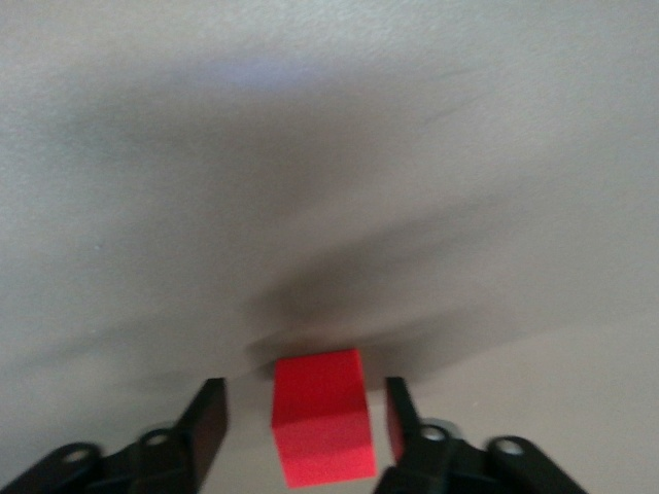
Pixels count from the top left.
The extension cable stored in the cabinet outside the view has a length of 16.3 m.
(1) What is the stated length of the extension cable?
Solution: The extension cable is stated to be 16.3 m long.
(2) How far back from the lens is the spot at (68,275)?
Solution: around 0.146 meters
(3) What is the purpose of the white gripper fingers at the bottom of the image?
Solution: The gripper fingers are black, not white.
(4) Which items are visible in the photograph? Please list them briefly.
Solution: A red block, two black gripper fingers, a pale surface
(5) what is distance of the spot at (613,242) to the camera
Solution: around 0.154 meters
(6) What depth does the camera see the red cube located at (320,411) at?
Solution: around 0.144 meters
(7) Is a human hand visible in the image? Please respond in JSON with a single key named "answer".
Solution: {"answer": "no"}
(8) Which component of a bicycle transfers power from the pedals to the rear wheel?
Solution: The chain
